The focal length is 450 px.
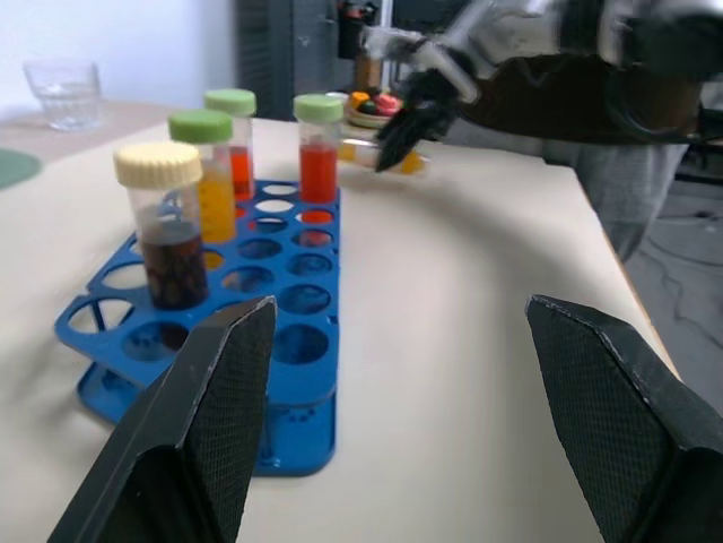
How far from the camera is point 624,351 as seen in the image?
7.0cm

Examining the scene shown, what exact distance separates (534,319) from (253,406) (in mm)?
63

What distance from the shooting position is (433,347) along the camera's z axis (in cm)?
27.6

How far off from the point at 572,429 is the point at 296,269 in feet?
0.679

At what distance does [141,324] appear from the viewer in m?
0.208

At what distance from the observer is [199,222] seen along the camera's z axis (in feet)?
0.689

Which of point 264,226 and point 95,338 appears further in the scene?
point 264,226

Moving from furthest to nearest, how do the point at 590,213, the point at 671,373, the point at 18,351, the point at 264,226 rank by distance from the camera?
1. the point at 590,213
2. the point at 264,226
3. the point at 18,351
4. the point at 671,373

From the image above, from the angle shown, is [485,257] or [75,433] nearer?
[75,433]

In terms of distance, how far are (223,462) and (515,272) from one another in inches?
13.12

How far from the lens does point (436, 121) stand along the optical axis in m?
0.446

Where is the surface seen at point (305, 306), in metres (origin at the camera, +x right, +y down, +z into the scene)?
(-0.030, 0.018, 0.240)

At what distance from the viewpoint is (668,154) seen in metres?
0.696

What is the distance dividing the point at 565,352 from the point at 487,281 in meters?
0.273

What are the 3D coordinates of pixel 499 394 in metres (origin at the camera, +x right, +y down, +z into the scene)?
(0.077, 0.067, 0.246)

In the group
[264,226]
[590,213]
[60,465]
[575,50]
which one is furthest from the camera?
[590,213]

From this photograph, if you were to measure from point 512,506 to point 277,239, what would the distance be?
19.7cm

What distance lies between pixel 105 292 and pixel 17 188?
312 mm

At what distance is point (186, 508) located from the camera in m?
0.062

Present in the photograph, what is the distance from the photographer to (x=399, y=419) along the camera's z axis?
22.7 cm

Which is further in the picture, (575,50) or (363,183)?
(363,183)

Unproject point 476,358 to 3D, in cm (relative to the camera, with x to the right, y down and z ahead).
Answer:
(7.0, 5.2, 27.1)

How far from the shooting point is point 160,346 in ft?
0.702
